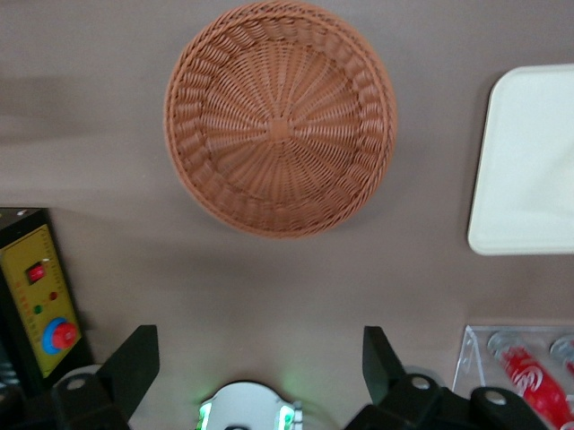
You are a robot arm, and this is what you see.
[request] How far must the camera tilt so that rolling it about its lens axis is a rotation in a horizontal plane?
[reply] 22 degrees
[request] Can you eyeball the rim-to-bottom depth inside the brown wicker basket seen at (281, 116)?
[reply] 1.9 inches
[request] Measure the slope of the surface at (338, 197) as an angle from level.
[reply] 49 degrees
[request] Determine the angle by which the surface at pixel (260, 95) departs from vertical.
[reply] 88 degrees
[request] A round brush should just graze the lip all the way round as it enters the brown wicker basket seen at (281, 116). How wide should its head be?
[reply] 10.8 inches
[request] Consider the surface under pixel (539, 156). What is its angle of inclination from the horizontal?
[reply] 0 degrees
